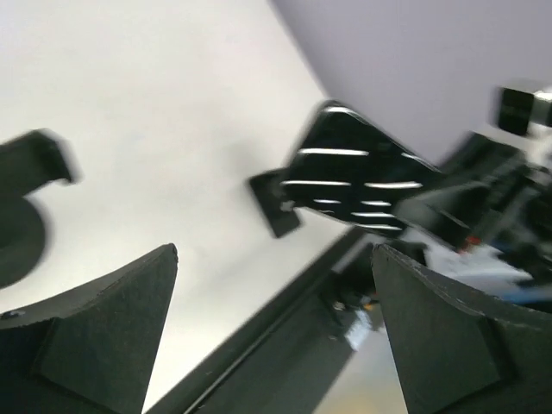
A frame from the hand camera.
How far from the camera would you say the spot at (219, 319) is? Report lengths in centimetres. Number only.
45.4

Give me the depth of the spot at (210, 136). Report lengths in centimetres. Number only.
54.7

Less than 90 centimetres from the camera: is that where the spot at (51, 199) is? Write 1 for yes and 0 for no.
1

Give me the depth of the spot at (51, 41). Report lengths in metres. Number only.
0.437

